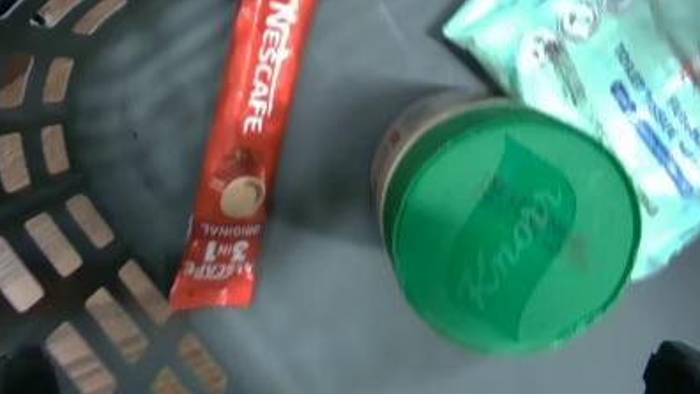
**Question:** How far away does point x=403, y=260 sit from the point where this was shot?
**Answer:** 13.9 centimeters

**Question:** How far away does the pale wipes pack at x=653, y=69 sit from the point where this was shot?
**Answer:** 19.6 centimeters

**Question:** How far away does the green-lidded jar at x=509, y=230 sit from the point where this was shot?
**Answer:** 13.4 centimeters

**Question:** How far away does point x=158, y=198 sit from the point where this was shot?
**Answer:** 23.0 centimeters

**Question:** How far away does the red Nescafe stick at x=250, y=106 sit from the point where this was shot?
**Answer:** 20.5 centimeters

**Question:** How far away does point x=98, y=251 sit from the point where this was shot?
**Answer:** 20.4 centimeters

